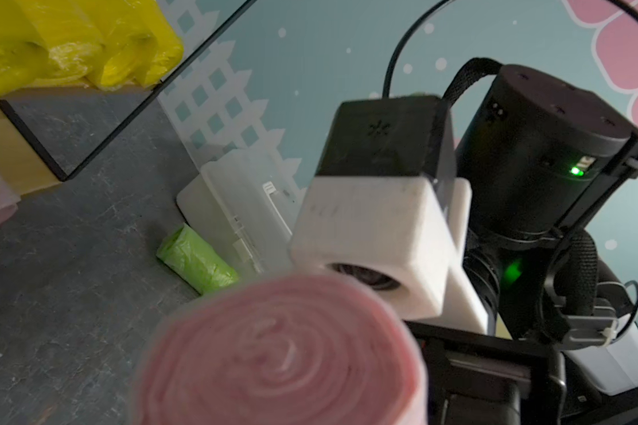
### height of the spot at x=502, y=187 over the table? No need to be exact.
It's 37 cm up.

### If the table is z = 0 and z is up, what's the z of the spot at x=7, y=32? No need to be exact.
It's 21 cm up.

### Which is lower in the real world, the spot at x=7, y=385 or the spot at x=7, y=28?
It's the spot at x=7, y=385.

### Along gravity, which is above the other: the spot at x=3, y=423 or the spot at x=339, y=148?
The spot at x=339, y=148 is higher.

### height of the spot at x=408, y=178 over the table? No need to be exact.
Its height is 34 cm.

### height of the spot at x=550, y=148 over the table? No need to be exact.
Its height is 39 cm.

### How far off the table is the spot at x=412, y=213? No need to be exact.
Its height is 34 cm.

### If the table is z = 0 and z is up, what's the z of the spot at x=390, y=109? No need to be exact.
Its height is 35 cm.

